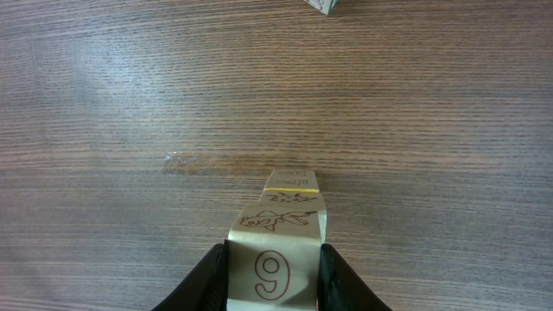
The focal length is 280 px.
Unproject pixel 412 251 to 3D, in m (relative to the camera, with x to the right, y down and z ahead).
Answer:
(0.104, 0.073, 0.208)

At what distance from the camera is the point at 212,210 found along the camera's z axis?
21.8 cm

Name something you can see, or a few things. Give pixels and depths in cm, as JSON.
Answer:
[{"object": "tower", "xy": [276, 218], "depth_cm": 10.0}]

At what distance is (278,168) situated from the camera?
209mm

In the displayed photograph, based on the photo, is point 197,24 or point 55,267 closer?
point 197,24

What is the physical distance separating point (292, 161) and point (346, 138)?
0.139 feet

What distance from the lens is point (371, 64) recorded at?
0.631 feet

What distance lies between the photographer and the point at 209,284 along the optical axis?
6.7 centimetres

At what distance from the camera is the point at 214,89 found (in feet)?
0.672

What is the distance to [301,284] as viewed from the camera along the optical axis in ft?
0.283

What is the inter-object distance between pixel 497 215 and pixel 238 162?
19.1cm

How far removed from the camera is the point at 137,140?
0.708 ft

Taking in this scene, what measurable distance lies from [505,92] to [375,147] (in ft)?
0.301

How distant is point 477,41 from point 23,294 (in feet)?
1.353

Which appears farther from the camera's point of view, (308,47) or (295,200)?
(308,47)

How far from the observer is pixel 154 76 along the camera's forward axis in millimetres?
208

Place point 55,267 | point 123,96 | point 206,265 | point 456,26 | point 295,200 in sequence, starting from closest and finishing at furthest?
point 206,265 → point 295,200 → point 456,26 → point 123,96 → point 55,267

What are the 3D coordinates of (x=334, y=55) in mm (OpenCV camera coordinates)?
(42, -69, 194)
